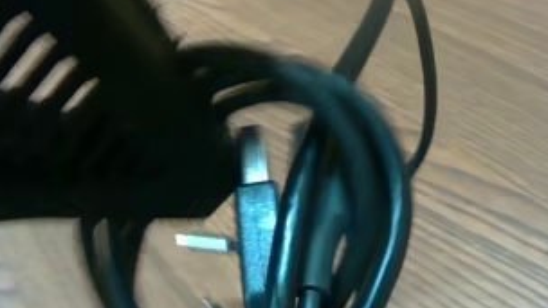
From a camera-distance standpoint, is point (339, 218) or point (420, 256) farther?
point (420, 256)

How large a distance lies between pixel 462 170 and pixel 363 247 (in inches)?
11.85

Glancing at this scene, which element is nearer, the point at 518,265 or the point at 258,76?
the point at 258,76

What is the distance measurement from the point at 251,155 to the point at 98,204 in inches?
1.14

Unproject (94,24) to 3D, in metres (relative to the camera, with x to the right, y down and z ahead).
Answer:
(-0.023, -0.017, 0.076)

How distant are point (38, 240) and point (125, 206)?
36.5 cm

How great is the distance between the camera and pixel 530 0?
474mm

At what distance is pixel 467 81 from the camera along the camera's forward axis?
432 mm

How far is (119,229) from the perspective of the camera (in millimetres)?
112

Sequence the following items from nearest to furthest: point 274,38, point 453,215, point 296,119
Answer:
point 453,215, point 296,119, point 274,38

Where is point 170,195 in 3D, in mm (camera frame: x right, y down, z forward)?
(-19, 8, 108)

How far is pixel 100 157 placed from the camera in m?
0.097

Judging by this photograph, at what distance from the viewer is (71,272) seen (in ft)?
1.335

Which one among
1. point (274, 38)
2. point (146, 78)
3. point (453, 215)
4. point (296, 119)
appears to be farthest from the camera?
point (274, 38)

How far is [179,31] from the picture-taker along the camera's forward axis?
1.859ft

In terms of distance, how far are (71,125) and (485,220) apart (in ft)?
1.019

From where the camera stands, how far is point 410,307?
12.96 inches

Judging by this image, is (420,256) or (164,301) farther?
(164,301)

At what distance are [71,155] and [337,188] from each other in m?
0.045

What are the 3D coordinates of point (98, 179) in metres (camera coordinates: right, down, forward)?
(-0.029, 0.004, 0.098)

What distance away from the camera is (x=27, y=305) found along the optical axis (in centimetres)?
39.8

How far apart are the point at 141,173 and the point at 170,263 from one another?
0.984ft

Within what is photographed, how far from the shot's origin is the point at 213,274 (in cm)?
37.7
